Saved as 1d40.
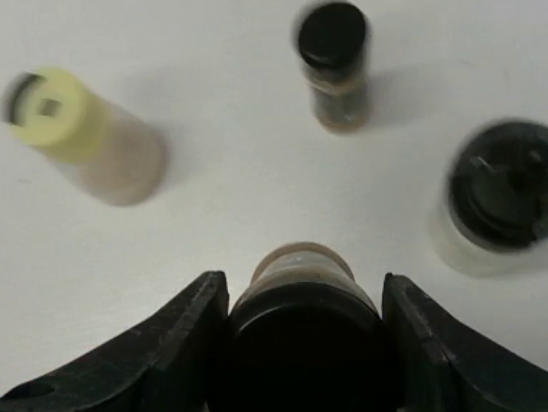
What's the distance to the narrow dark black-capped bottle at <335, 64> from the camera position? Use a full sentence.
The narrow dark black-capped bottle at <335, 64> appears at a camera distance of 300 mm.

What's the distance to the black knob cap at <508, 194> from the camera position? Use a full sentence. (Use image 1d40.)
The distance from the camera to the black knob cap at <508, 194> is 257 mm.

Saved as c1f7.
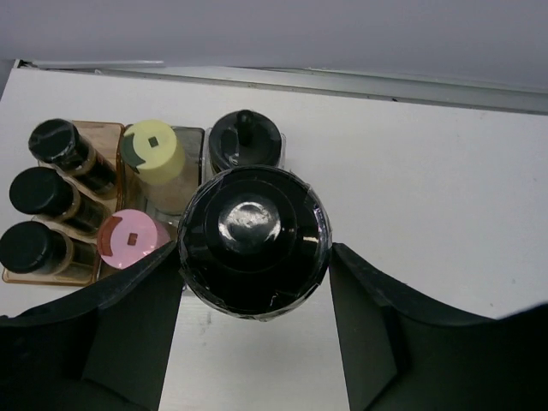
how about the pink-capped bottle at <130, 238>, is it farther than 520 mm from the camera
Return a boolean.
false

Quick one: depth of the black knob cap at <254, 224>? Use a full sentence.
The distance between the camera and the black knob cap at <254, 224> comes out to 123 mm.

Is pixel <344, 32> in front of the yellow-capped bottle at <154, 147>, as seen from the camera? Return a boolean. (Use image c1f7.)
false

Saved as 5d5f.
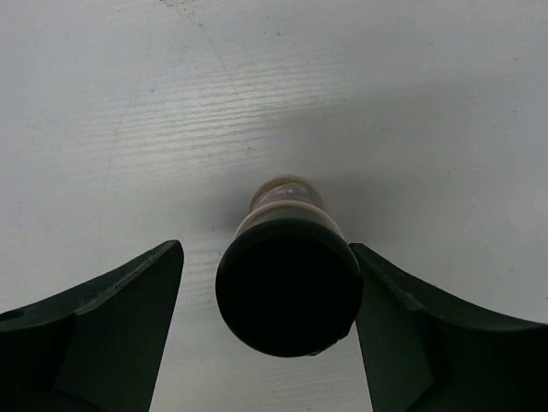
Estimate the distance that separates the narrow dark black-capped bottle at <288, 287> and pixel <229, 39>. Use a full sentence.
A string stretched from the narrow dark black-capped bottle at <288, 287> to pixel <229, 39> would measure 138 mm.

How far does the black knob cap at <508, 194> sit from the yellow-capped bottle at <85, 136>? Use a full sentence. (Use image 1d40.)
The 3D distance between the yellow-capped bottle at <85, 136> and the black knob cap at <508, 194> comes to 222 mm.

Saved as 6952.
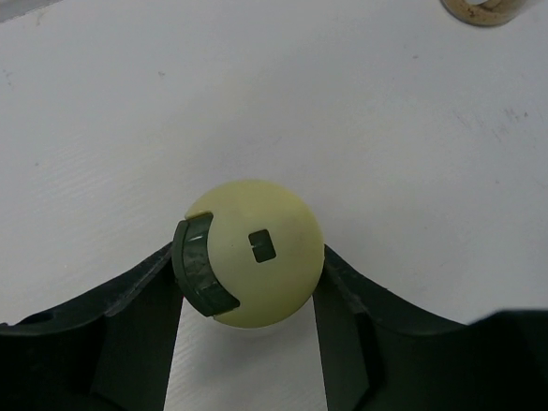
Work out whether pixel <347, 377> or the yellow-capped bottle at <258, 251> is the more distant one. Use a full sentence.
Of pixel <347, 377> and the yellow-capped bottle at <258, 251>, the one sitting further away is the yellow-capped bottle at <258, 251>.

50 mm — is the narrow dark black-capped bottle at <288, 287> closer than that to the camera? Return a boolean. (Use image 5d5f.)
false

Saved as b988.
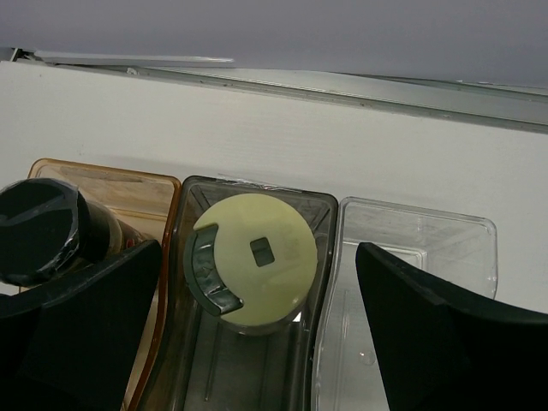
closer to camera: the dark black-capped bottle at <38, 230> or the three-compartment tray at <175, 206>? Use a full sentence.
The dark black-capped bottle at <38, 230> and the three-compartment tray at <175, 206> differ in depth, and the closer of them is the dark black-capped bottle.

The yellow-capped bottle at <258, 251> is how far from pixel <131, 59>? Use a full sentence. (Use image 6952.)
Going straight from pixel <131, 59> to the yellow-capped bottle at <258, 251> covers 197 mm.

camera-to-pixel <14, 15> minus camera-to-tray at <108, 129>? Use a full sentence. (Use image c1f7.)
Measured from the camera, pixel <14, 15> sits behind the tray at <108, 129> by 54 mm.

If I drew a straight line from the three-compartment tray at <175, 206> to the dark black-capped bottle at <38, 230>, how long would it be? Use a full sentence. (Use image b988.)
The distance of the three-compartment tray at <175, 206> from the dark black-capped bottle at <38, 230> is about 61 mm.

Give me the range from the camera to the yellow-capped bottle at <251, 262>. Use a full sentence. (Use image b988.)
The yellow-capped bottle at <251, 262> lies at roughly 116 mm from the camera.

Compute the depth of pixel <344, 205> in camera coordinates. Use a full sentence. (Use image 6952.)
Measured from the camera, pixel <344, 205> is 226 mm away.

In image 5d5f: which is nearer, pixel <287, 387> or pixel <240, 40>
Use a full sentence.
Depth-wise, of pixel <287, 387> and pixel <240, 40>, the nearer is pixel <240, 40>.

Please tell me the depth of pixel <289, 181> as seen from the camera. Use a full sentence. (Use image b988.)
Pixel <289, 181> sits 244 mm from the camera.

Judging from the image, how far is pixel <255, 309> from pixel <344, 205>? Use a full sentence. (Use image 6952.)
Pixel <255, 309> and pixel <344, 205> sit about 128 mm from each other.

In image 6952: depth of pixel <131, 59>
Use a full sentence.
Along the camera's viewing axis, pixel <131, 59> is 245 mm out.

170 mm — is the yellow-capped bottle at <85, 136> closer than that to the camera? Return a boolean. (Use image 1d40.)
false

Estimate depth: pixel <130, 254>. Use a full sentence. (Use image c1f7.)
The estimated depth of pixel <130, 254> from the camera is 253 mm.

